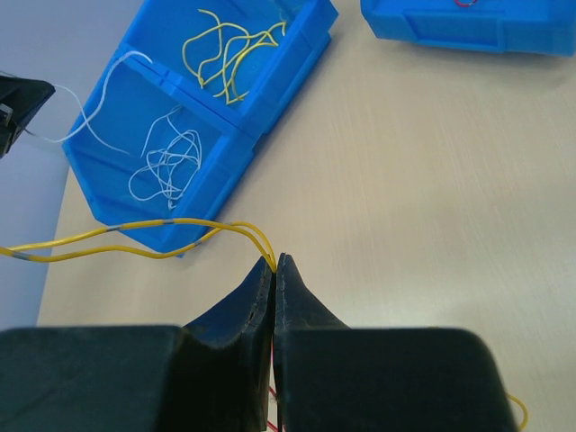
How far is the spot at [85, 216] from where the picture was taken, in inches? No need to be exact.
25 in

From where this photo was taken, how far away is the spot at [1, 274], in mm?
645 mm

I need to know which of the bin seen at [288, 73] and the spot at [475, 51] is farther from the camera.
the bin seen at [288, 73]

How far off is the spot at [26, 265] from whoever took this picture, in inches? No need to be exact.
27 in

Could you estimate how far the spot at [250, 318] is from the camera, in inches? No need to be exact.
3 in

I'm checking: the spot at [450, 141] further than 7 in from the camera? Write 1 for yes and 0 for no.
1

